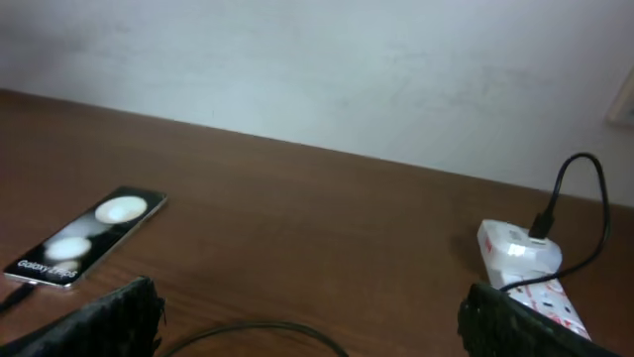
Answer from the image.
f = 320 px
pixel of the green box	can't see any green box
pixel of the pale wall	(317, 69)
